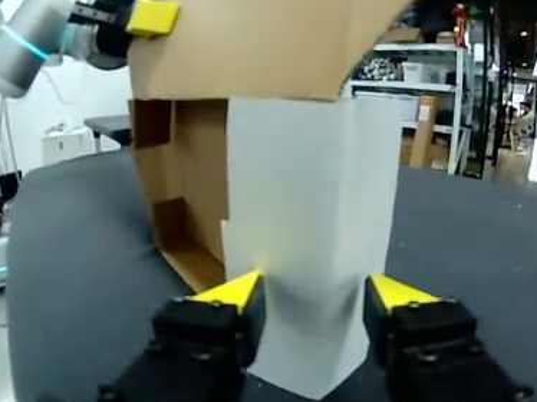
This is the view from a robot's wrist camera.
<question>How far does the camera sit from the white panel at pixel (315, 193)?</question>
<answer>~9.0cm.</answer>
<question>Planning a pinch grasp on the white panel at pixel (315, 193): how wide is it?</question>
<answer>~6.5cm.</answer>
